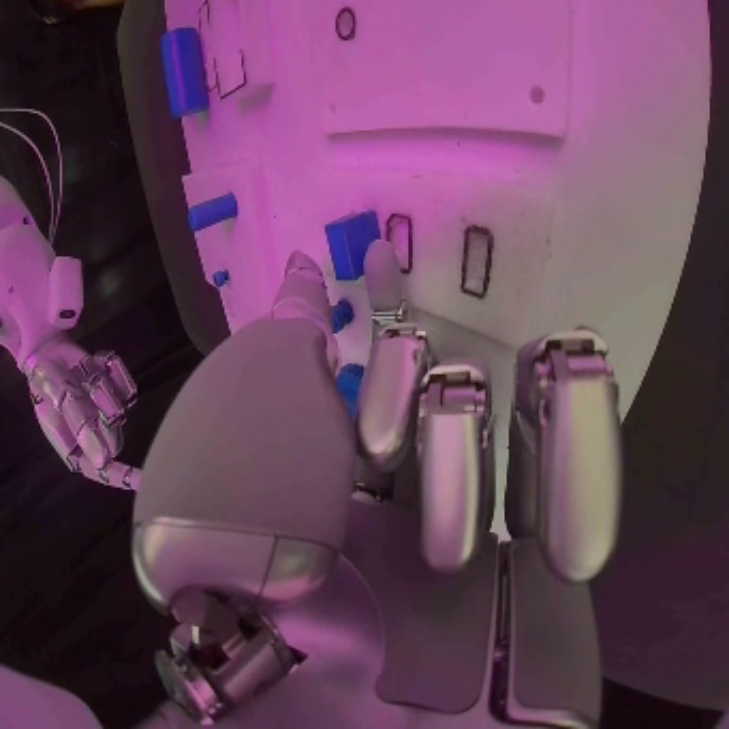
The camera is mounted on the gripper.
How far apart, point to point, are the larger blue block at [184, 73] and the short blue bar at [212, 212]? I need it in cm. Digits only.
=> 9.3
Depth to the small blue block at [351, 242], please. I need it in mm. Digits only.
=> 121
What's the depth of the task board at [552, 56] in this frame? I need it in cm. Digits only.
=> 5.9
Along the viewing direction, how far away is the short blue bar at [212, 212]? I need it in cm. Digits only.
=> 17.8
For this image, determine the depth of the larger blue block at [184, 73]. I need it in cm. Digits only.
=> 14.3
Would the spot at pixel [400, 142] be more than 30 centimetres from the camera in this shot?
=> No
